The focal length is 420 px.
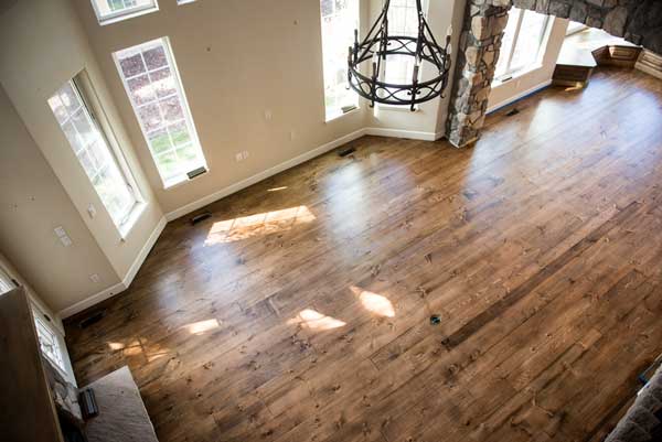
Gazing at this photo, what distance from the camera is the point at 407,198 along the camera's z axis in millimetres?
6047

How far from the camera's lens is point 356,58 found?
10.3 ft

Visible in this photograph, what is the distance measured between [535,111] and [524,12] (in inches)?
67.0

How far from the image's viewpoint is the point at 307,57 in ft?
19.1

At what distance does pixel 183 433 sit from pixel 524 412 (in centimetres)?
317

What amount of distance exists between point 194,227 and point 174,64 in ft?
7.05

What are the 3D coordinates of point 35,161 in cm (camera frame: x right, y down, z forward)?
(-269, -54, 380)

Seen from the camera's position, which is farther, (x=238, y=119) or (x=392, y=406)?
(x=238, y=119)

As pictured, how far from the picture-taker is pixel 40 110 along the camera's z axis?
12.3ft

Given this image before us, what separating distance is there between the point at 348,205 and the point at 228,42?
2617 mm

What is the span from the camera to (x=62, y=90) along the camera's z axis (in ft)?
13.6

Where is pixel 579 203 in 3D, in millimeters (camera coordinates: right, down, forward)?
(3462, -246, 5805)

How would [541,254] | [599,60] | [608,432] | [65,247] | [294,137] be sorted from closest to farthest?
[608,432] → [65,247] → [541,254] → [294,137] → [599,60]

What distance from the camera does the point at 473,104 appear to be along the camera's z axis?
6.37m

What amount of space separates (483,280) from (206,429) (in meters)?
3.40

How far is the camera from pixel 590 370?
412 centimetres

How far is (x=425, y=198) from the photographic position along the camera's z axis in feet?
19.8

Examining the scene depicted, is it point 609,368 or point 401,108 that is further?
point 401,108

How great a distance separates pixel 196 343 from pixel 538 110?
22.6 ft

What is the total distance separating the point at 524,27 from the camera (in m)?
7.03

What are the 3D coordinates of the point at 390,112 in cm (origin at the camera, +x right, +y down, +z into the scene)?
(98, -179, 691)

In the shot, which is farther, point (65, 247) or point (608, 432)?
point (65, 247)

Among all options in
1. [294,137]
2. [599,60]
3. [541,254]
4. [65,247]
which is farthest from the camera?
[599,60]
